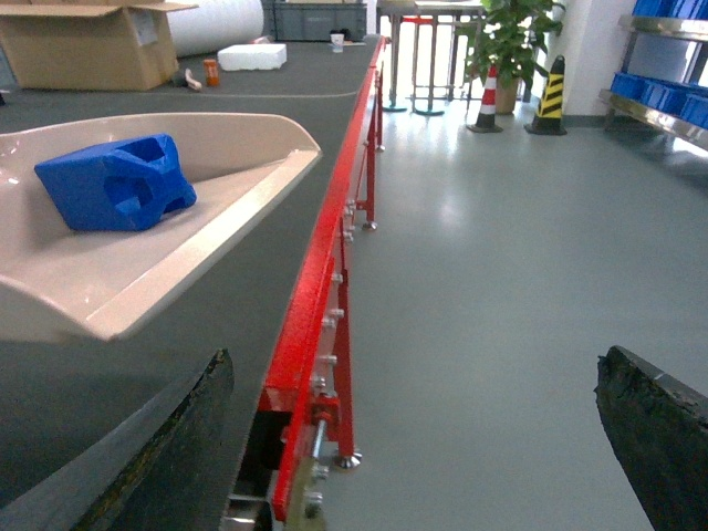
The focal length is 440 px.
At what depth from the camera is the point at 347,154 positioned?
3.110 ft

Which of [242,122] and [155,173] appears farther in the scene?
[242,122]

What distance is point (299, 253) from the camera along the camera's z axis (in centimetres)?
60.2

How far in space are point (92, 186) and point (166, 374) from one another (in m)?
0.21

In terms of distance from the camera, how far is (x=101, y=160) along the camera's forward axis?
0.798 feet

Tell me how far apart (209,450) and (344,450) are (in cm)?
118.8

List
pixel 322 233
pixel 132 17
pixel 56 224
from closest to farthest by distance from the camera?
pixel 56 224, pixel 322 233, pixel 132 17

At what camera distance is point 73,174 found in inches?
10.02

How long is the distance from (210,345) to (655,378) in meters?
0.41

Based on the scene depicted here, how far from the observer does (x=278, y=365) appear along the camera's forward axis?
1.346 feet

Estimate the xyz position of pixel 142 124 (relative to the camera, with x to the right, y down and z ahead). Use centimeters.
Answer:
(-16.2, -11.1, 32.2)

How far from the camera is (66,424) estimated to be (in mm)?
357

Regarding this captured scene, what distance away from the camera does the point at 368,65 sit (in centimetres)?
201.0

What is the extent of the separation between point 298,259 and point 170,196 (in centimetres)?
32.7

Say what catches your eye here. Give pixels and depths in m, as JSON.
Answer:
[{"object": "tray", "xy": [211, 237], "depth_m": 0.218}]

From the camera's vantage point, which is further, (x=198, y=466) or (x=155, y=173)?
(x=155, y=173)

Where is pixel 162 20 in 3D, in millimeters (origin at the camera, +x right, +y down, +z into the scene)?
(-708, -902, 1545)

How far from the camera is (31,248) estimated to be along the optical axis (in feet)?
0.87
